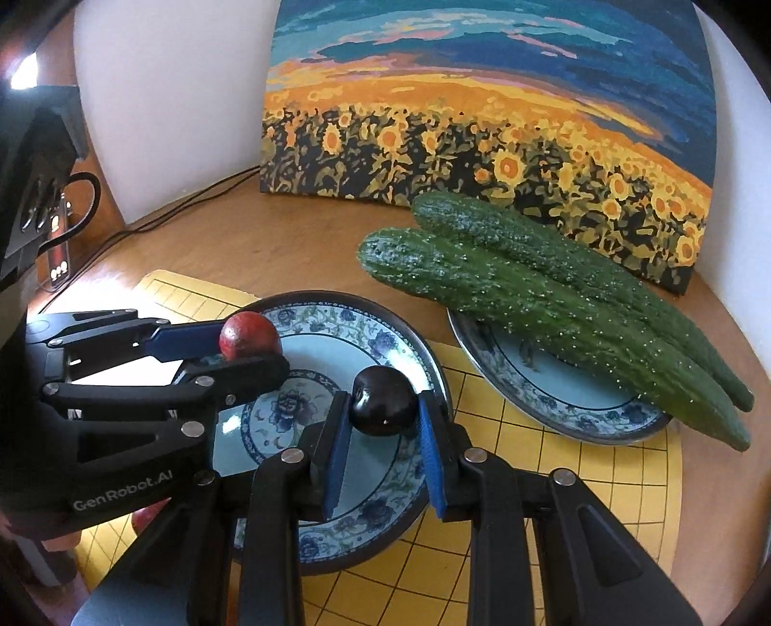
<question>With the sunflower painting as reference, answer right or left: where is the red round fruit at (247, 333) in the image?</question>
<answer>left</answer>
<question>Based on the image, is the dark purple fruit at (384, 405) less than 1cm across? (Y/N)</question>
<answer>N</answer>
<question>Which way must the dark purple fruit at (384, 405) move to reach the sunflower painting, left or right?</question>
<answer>right</answer>
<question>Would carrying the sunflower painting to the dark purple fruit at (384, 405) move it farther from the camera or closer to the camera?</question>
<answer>closer</answer>
